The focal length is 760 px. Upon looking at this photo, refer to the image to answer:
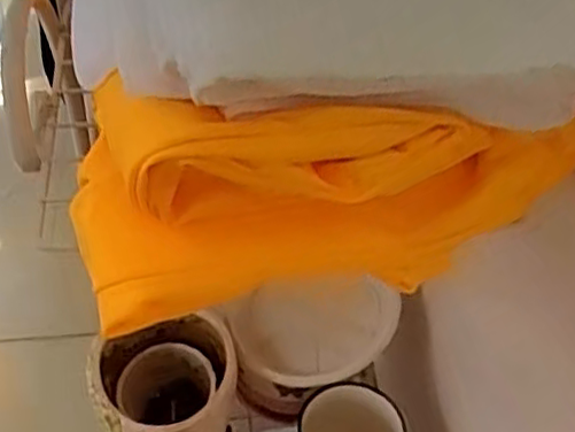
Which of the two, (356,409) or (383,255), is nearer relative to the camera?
(383,255)

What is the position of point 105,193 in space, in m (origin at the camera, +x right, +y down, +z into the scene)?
(-0.076, -0.009, 0.317)

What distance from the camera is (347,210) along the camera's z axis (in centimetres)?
29.4

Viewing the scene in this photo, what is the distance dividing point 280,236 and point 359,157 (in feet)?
0.141

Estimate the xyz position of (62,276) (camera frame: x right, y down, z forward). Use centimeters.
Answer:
(-24.9, 6.7, 84.0)

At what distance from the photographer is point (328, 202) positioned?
289 millimetres

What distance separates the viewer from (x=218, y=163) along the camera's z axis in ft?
0.894

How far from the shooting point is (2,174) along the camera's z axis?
0.892 metres

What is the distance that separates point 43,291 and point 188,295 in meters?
0.589

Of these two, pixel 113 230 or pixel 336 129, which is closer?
pixel 336 129

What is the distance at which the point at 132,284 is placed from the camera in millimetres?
302

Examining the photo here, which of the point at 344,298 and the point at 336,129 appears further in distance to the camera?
the point at 344,298

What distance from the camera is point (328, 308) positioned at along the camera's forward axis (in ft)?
2.076

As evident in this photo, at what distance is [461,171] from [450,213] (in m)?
0.018

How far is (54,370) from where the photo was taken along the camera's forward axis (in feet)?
2.608

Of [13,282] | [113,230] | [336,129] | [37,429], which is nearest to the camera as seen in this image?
[336,129]

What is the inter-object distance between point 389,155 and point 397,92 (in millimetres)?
25

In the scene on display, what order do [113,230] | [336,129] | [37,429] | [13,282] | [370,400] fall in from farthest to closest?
1. [13,282]
2. [37,429]
3. [370,400]
4. [113,230]
5. [336,129]

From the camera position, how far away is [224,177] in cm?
28.1

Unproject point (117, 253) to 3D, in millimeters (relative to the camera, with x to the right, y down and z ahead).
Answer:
(-69, 15, 308)

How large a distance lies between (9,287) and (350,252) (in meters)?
0.640

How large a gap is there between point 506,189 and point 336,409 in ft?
1.013

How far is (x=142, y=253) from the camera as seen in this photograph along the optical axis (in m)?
0.301
